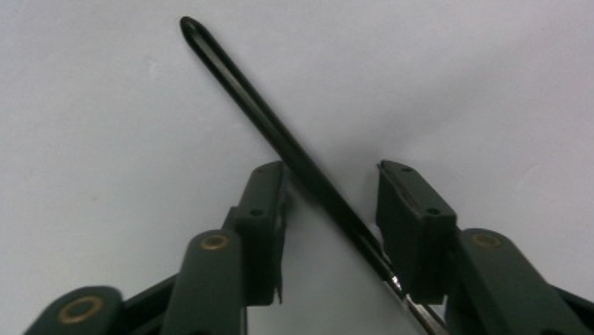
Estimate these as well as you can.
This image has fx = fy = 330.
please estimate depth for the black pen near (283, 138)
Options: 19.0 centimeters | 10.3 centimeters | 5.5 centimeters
10.3 centimeters

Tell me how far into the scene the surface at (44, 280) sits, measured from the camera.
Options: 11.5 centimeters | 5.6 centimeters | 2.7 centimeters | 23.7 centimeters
11.5 centimeters

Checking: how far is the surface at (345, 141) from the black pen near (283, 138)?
2.0 centimeters

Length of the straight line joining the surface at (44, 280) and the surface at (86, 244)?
2.1 centimeters

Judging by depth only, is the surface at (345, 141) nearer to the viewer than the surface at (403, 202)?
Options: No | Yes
No

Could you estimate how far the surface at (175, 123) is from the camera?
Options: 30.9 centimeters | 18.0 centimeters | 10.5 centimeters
10.5 centimeters

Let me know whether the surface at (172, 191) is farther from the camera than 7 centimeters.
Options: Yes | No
Yes

